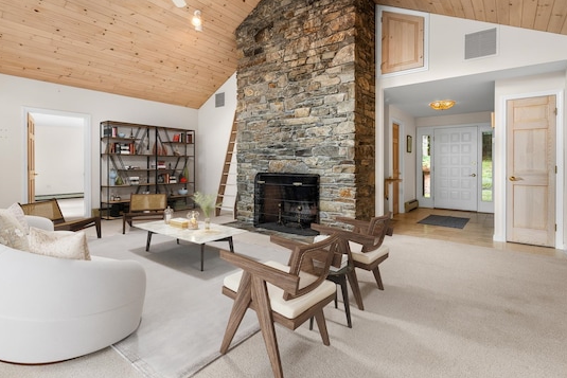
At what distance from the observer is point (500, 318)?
248 centimetres

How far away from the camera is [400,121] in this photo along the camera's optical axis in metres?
7.34

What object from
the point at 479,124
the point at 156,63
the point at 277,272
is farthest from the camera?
the point at 479,124

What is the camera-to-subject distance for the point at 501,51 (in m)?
4.18

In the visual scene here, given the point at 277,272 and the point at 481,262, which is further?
the point at 481,262

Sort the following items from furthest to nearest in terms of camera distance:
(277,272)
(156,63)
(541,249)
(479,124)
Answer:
(479,124)
(156,63)
(541,249)
(277,272)

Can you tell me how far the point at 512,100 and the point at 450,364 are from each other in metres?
4.21

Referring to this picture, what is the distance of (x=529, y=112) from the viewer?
4.57m

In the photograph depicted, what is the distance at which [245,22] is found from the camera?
19.1 feet

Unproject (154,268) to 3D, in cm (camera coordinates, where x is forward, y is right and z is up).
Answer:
(336, -140, -85)

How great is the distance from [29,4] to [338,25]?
4230 mm

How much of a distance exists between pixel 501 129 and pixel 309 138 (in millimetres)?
2717

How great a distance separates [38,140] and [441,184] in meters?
11.6

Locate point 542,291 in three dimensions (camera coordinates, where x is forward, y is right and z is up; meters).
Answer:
(2.99, 2.29, -0.91)

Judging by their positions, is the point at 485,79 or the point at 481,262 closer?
the point at 481,262

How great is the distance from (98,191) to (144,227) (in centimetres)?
329

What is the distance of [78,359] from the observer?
5.83 ft

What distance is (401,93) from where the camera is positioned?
547 centimetres

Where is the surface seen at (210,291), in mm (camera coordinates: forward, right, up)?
(2803, -654, -908)

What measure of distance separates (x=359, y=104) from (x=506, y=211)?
8.58 feet

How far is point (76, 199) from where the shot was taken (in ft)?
33.0

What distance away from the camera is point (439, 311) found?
255 cm

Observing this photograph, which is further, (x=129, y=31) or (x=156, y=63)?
(x=156, y=63)
